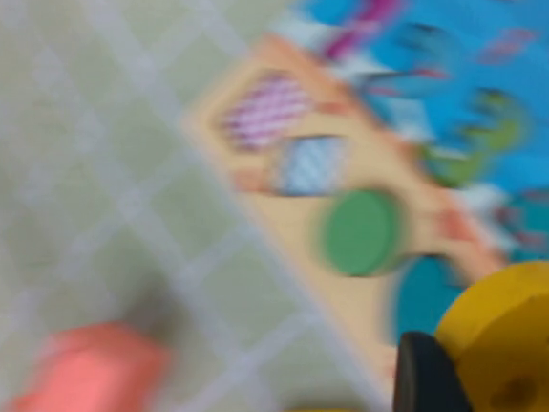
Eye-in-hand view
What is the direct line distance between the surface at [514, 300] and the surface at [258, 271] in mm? 170 millimetres
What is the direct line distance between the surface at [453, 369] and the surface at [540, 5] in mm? 193 millimetres
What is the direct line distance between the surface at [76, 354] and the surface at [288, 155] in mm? 129 millimetres
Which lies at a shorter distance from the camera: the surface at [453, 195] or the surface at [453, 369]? The surface at [453, 369]
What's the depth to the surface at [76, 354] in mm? 252 millimetres
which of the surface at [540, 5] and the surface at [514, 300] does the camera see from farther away The surface at [540, 5]
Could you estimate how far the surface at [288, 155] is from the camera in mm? 267 millimetres
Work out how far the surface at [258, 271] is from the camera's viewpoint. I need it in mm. 267 millimetres
